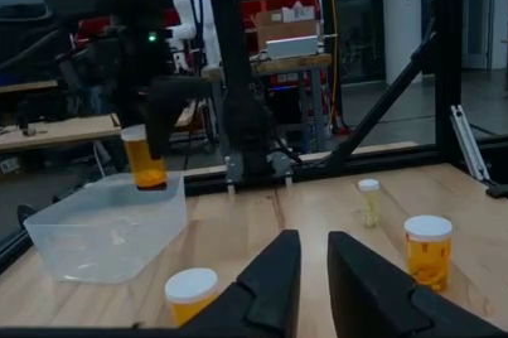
<question>What's the distance from the claw tips to the white cap at (x=192, y=285)? No need to be exact. Reply in plain English.</question>
<answer>The gap is 26 cm.</answer>
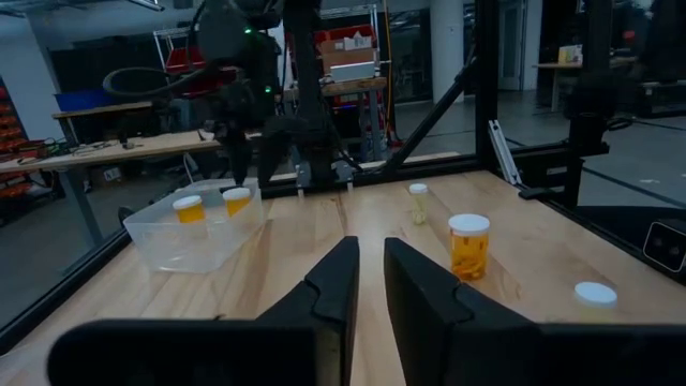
<question>What's the distance from the claw tips to the white cap at (x=594, y=294)? No need to be exact. Reply in plain English.</question>
<answer>The gap is 25 cm.</answer>
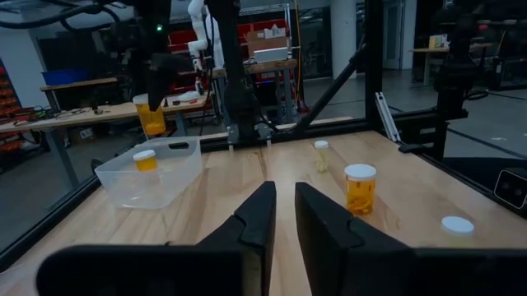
<question>What's the distance from the claw tips to the white cap at (x=359, y=172)? No need to be exact. Reply in plain English.</question>
<answer>The gap is 32 cm.</answer>
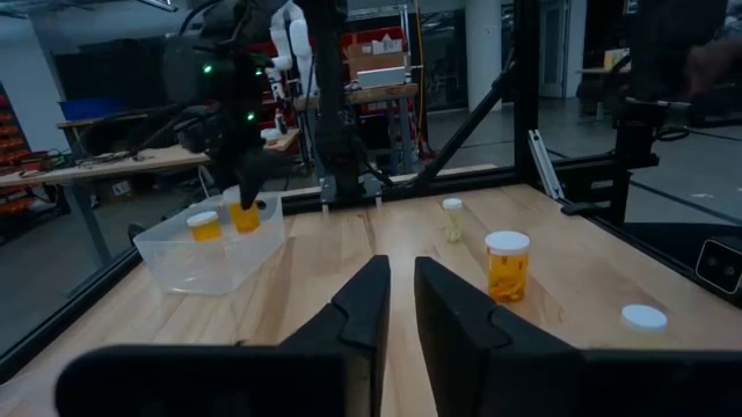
<question>What's the distance from the claw tips to the white cap at (x=506, y=242)? No need to be exact. Reply in plain English.</question>
<answer>The gap is 32 cm.</answer>
